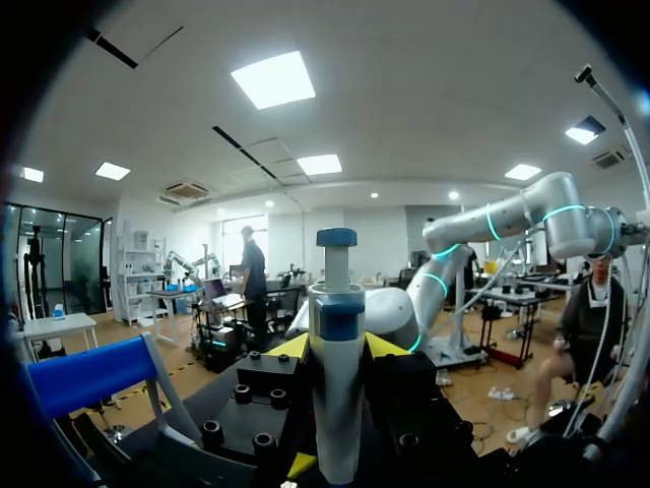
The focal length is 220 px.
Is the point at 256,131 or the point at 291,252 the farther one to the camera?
the point at 291,252

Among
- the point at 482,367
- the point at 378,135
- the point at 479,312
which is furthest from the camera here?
the point at 479,312

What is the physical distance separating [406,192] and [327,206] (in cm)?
204.0

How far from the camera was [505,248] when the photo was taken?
466.6 centimetres

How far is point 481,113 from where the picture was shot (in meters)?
1.558

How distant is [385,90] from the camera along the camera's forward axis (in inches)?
60.08

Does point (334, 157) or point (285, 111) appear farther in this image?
point (334, 157)

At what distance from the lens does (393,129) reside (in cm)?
218.8

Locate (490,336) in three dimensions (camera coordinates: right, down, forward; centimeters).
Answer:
(186.9, 98.4, 197.8)

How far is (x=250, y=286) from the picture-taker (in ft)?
7.624

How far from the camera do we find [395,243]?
5267 millimetres

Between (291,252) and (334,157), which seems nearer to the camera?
(334,157)

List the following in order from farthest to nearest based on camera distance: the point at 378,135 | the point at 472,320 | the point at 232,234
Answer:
the point at 232,234 → the point at 472,320 → the point at 378,135

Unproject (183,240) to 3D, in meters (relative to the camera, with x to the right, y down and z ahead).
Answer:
(-3.872, -0.360, 4.504)

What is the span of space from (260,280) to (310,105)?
1975 mm

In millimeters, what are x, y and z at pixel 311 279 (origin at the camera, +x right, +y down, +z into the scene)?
(-491, 503, 4386)

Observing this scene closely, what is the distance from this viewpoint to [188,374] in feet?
5.242

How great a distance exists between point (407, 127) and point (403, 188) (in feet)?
6.644

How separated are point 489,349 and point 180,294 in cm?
402.2

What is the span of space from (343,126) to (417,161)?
147.2cm

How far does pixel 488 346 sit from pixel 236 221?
256.89 inches

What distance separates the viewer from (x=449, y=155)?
2681 mm

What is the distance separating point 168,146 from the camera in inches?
72.09
